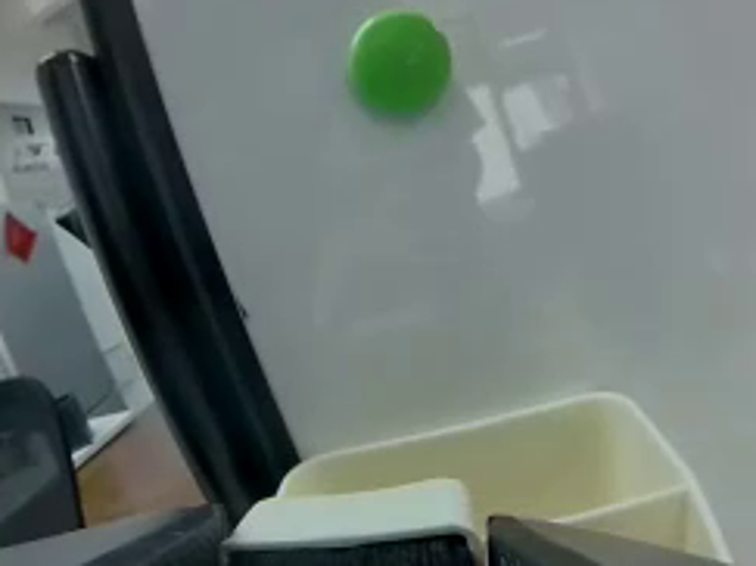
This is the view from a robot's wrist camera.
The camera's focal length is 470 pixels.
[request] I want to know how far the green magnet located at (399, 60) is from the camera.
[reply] Approx. 13.9 centimetres
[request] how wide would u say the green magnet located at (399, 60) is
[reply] Approx. 3.1 centimetres
